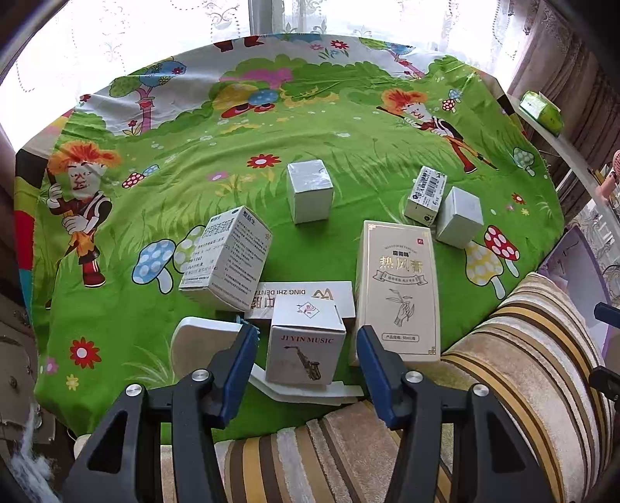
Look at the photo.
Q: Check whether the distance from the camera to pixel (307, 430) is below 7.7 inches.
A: yes
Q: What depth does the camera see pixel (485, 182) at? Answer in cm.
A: 27.4 centimetres
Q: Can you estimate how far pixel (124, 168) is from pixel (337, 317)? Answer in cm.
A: 37.0 centimetres
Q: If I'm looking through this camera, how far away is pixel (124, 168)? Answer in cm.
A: 26.5 centimetres
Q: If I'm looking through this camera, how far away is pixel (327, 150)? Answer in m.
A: 0.283 metres
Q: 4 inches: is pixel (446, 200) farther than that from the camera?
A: yes
